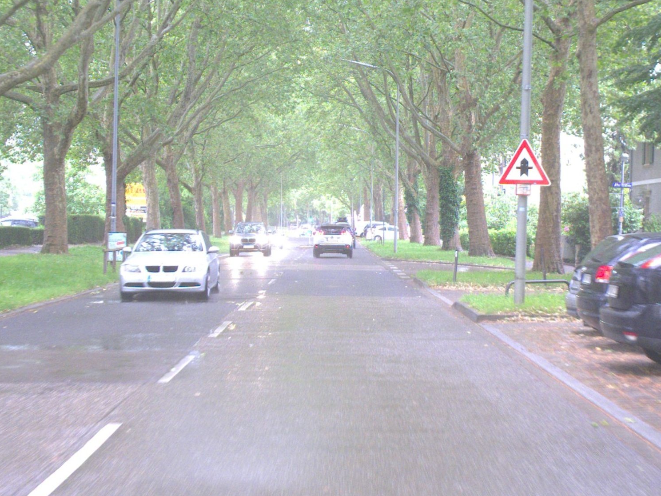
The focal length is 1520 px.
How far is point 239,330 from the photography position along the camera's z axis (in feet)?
68.0

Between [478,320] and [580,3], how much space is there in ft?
65.8

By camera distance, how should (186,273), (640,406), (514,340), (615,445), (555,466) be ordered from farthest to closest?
1. (186,273)
2. (514,340)
3. (640,406)
4. (615,445)
5. (555,466)

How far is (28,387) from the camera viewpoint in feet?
45.9

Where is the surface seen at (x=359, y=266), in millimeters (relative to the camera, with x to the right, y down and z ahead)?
(456, 295, 24278)

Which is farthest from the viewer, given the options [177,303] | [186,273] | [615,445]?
[186,273]

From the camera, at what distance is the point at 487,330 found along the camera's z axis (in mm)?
21563

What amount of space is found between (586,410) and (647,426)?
4.40ft

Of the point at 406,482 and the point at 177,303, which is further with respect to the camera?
the point at 177,303

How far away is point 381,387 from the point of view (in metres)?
14.0

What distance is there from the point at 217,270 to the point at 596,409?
740 inches

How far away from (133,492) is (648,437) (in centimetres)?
403

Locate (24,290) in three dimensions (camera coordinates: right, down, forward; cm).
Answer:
(-585, 81, 2924)

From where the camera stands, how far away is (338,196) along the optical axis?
79.6 ft

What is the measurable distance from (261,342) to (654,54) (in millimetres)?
33329

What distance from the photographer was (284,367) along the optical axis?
15.8 metres

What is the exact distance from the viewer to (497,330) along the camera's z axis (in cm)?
2149

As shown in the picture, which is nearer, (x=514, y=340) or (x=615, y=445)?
(x=615, y=445)

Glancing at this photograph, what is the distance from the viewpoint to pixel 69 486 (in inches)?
353

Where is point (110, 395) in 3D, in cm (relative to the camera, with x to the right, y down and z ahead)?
(-191, 127, 1330)

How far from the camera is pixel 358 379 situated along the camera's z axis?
1496 cm

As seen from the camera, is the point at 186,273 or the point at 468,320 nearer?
the point at 468,320

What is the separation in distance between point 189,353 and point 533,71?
46541mm
